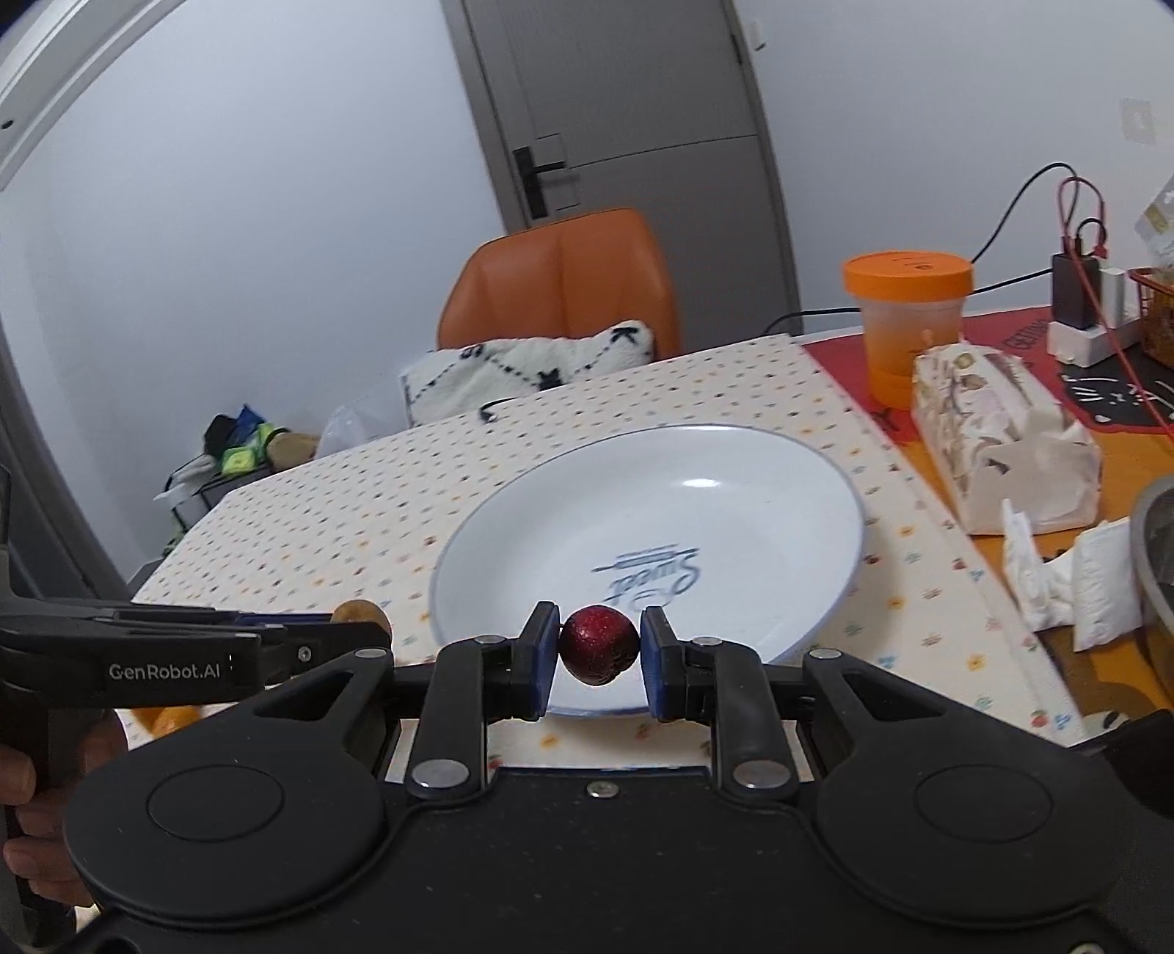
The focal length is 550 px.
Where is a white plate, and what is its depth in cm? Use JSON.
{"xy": [731, 528], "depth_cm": 28.5}
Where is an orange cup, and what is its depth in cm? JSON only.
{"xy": [910, 296], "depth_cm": 30.9}
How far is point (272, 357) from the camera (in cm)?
168.7
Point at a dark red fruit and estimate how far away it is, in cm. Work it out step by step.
Location: (596, 641)
Endpoints: (566, 667), (628, 619)
Size in pixels = √((628 − 566)² + (667 − 619)²) = 78 px
True size ≈ 1.8 cm
Distance from the camera = focal length × true size / size in pixels = 550 × 1.8 / 78 = 12.7 cm
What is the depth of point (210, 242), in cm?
145.5
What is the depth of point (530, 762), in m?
0.201
